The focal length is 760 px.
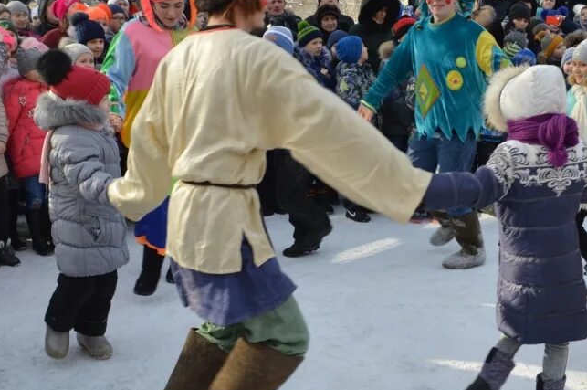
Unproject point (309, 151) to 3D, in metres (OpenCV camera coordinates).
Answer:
(0.05, -0.14, 2.46)

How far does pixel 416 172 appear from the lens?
2486 millimetres

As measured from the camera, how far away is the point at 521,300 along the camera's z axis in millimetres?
3013

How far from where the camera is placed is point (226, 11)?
102 inches

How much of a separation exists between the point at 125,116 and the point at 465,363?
7.80 ft

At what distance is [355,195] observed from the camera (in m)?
2.50

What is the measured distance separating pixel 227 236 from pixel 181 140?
371mm

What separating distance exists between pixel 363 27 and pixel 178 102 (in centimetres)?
608

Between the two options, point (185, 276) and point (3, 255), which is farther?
point (3, 255)

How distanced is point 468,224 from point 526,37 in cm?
463

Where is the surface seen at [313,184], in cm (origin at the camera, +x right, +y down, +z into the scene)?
(20, -11, 733)

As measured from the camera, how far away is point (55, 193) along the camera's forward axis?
4.08m

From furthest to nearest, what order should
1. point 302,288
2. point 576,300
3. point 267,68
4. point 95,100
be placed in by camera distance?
1. point 302,288
2. point 95,100
3. point 576,300
4. point 267,68

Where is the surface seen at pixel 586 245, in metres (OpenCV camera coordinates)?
(1.83, 0.31, 4.63)

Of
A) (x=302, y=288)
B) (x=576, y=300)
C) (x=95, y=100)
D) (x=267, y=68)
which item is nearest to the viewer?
(x=267, y=68)

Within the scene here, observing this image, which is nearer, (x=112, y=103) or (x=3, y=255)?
(x=112, y=103)

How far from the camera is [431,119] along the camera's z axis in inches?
211

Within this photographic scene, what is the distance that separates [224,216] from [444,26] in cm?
323

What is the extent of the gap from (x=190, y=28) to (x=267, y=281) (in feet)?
8.40

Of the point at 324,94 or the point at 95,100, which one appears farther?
the point at 95,100

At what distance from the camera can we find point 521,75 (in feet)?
9.75

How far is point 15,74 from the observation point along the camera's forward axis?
6275 millimetres

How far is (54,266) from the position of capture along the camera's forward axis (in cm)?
578
